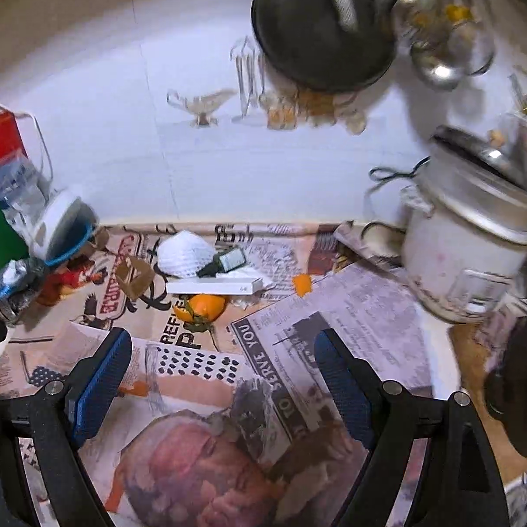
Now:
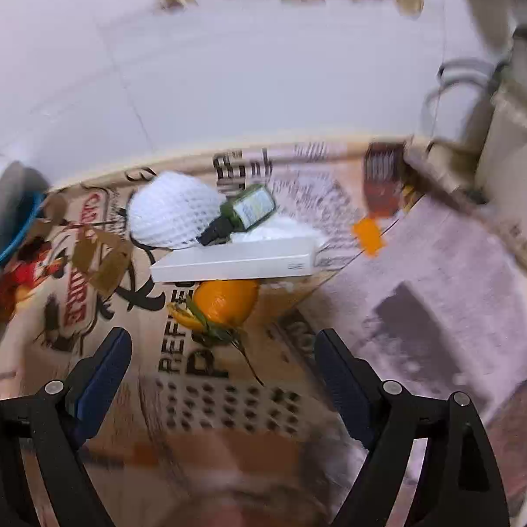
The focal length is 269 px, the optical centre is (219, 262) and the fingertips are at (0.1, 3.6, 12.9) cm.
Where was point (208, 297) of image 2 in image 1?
[197, 303]
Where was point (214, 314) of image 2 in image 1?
[199, 312]
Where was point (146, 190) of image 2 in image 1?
[169, 240]
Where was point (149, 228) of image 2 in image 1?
[167, 263]
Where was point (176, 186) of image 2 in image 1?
[188, 240]
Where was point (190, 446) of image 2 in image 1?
[170, 384]
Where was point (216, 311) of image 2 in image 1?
[200, 310]
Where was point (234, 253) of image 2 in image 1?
[216, 281]
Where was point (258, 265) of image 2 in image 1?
[226, 287]
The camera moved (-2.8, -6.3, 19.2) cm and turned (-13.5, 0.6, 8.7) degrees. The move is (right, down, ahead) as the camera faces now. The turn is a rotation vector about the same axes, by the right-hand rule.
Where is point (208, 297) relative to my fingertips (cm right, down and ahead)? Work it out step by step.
In image 1: (197, 303)
Lens distortion: small
With the camera's turn undone = (197, 303) rotated by (13.5, -0.6, -8.7) degrees = (196, 243)
Shift in y = 243 - 297 = -54 px
Pixels from centre = 243 - 262 = -19 px
Depth = (focal length * move down - pixels from centre * move ahead) / shift = (269 * (-6.3) - (-19) * 19.2) / (-54) = (-1694.7 - (-364.8)) / (-54) = -1329.9 / (-54) = 24.6 cm
Right of the camera = (x - centre x) * depth / focal length = (208 - 219) * 24.6 / 269 = -1.0 cm
Down from the camera = (y - centre y) * depth / focal length = (297 - 262) * 24.6 / 269 = 3.2 cm
From the fingertips = (right, down, depth) - fingertips = (-1.0, 3.2, 24.6) - (0.1, 3.6, 12.9) = (-1.1, -0.4, 11.7) cm
Between the fingers? no
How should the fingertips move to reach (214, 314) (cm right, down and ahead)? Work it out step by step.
In image 1: (199, 312)
Lens distortion: small
With the camera's turn undone = (199, 312) rotated by (13.5, -0.6, -8.7) degrees = (199, 251)
Shift in y = 251 - 314 = -63 px
Pixels from centre = 251 - 262 = -11 px
Depth = (focal length * move down - pixels from centre * move ahead) / shift = (269 * (-6.3) - (-11) * 19.2) / (-63) = (-1694.7 - (-211.2)) / (-63) = -1483.5 / (-63) = 23.5 cm
Right of the camera = (x - centre x) * depth / focal length = (214 - 219) * 23.5 / 269 = -0.4 cm
Down from the camera = (y - centre y) * depth / focal length = (314 - 262) * 23.5 / 269 = 4.5 cm
From the fingertips = (right, down, depth) - fingertips = (-0.4, 4.5, 23.5) - (0.1, 3.6, 12.9) = (-0.5, 0.9, 10.6) cm
Between the fingers? no
